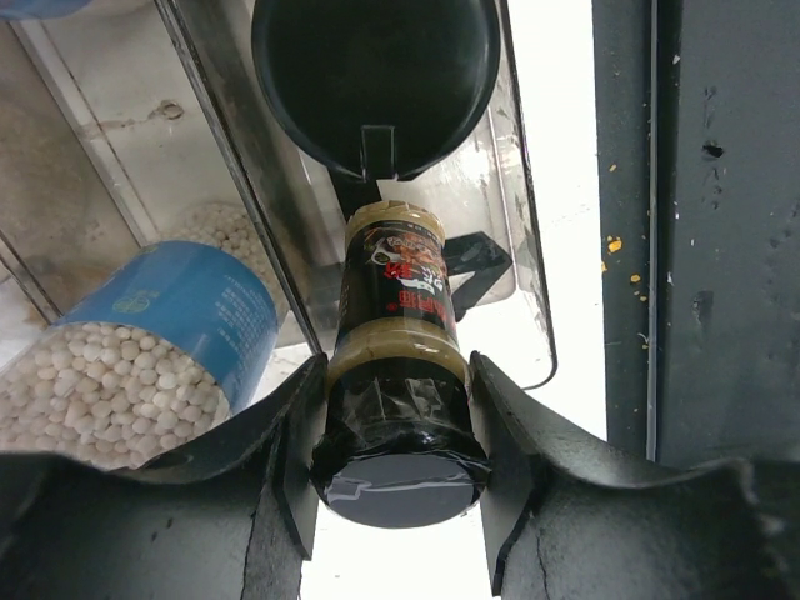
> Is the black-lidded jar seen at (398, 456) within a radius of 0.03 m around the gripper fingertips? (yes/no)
no
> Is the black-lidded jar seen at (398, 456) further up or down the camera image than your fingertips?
down
